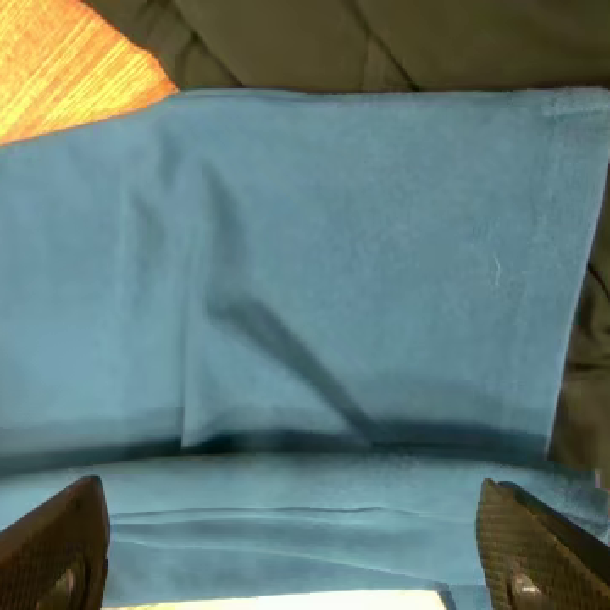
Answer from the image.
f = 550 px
lateral move to align with the pale blue cloth at (214, 299) ... left by 2.1 in
remaining stroke from the fingertips to the pale blue cloth at (214, 299) ... 8.5 in
